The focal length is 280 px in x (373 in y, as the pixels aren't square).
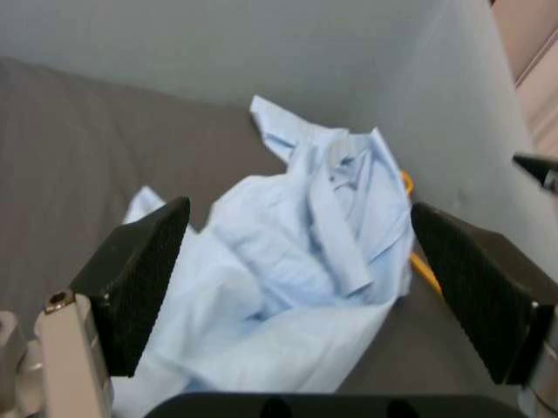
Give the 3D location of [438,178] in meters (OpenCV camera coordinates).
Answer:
(0.397, -0.058, 0.687)

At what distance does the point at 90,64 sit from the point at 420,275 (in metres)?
0.680

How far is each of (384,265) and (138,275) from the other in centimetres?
39.3

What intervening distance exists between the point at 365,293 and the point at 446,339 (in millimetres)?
167

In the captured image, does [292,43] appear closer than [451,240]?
No

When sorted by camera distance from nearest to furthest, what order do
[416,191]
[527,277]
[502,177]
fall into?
[527,277]
[502,177]
[416,191]

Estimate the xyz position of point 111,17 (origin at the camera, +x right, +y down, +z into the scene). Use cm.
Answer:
(-29.4, -25.7, 49.9)

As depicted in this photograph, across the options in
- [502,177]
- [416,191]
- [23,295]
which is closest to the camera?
[23,295]

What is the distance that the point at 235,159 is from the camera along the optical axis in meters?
0.555

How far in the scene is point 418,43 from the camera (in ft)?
2.073

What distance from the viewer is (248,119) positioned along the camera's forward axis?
2.086 feet

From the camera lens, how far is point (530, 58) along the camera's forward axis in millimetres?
903

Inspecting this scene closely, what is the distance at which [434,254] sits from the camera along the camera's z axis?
0.357 feet

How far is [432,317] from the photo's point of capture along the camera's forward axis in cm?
46.9

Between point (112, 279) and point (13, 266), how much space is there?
38.3 centimetres

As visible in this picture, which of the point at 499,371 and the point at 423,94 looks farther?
the point at 423,94

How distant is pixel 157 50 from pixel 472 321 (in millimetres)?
591

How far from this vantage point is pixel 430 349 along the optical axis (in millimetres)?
435

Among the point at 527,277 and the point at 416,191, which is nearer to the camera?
the point at 527,277

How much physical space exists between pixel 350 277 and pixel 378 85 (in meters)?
0.423

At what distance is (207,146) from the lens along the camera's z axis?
548 millimetres

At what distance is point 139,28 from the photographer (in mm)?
514

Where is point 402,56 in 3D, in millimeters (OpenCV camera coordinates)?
(285, -263, 638)
